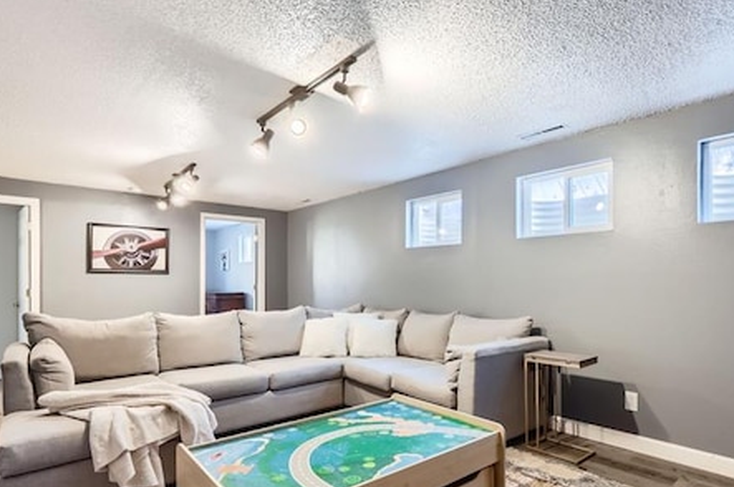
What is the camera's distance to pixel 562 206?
335cm

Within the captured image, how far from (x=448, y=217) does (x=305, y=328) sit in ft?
5.93

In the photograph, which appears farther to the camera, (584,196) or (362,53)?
(584,196)

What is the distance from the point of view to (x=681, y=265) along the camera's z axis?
8.42 ft

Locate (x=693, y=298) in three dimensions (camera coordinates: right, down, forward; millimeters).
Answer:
(2081, 353, 2488)

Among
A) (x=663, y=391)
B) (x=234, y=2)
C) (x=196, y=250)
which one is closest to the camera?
(x=234, y=2)

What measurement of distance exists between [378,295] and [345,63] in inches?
124

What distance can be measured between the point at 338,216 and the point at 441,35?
3889 mm

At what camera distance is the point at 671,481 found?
7.13 feet

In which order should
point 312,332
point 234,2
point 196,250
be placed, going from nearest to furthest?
point 234,2 < point 312,332 < point 196,250

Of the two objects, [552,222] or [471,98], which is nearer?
[471,98]

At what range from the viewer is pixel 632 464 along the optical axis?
2.42 m

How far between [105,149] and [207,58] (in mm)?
2122

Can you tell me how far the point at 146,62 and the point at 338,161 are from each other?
1.92 metres

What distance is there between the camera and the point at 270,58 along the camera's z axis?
91.3 inches

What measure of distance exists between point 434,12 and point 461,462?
1.93m

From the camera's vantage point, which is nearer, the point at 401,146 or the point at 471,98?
the point at 471,98

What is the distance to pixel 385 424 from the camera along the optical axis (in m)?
2.16

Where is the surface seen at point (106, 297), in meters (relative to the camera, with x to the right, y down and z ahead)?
(-3.08, 0.69, 5.48)

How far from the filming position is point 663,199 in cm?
270

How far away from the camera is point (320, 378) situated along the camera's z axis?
3552mm

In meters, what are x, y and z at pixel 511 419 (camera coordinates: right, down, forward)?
(1.03, 1.26, 2.83)

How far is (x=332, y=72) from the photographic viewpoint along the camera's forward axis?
7.80 ft
